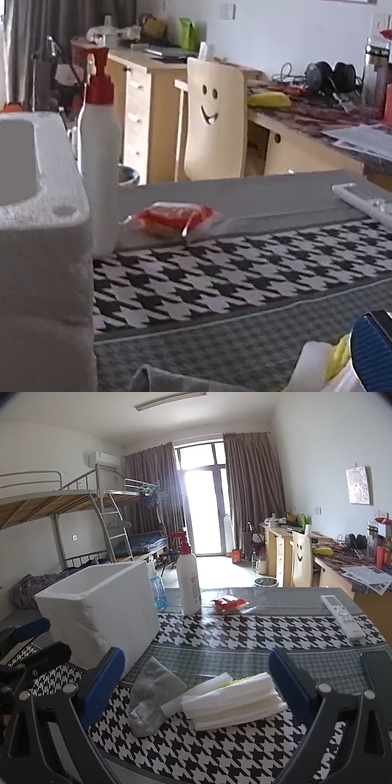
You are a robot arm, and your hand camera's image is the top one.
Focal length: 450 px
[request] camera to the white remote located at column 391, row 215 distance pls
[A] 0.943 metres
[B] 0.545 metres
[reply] B
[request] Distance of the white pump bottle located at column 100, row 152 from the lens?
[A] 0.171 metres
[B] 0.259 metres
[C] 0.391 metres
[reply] C
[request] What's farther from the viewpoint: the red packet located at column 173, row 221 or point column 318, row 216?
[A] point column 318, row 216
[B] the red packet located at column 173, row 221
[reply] A
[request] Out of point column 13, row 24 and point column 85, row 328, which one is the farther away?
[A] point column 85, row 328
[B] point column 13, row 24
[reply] B
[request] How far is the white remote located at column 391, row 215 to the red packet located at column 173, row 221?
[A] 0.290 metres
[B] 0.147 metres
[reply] A
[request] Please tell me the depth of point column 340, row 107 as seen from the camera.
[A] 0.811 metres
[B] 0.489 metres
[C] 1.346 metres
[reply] C
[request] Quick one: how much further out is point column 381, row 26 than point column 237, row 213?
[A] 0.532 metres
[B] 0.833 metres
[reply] B
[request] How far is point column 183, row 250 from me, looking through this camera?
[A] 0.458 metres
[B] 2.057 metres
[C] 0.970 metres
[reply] A
